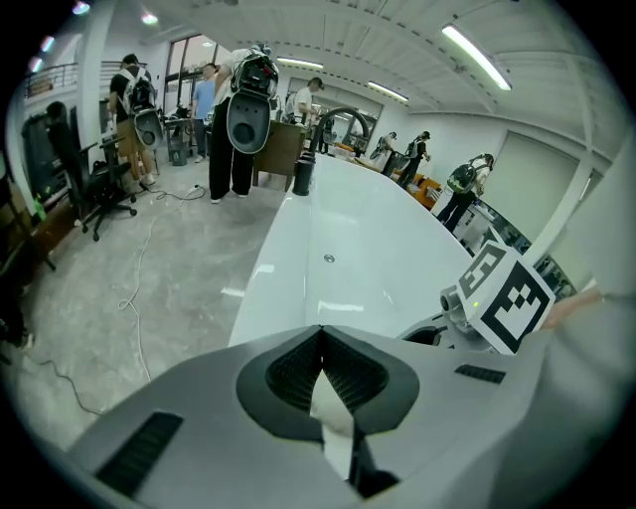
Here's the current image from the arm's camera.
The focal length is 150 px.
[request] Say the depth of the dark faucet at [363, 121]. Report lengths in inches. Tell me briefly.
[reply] The estimated depth of the dark faucet at [363, 121] from the camera is 18.1 in.
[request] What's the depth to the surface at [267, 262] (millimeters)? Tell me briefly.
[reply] Measured from the camera, the surface at [267, 262] is 203 mm away.
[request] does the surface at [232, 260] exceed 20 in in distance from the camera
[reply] yes
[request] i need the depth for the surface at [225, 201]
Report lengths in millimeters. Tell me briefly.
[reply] The surface at [225, 201] appears at a camera distance of 1260 mm.
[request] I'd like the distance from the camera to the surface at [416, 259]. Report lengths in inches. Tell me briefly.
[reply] From the viewpoint of this photo, the surface at [416, 259] is 27.3 in away.
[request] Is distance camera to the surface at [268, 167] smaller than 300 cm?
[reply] yes
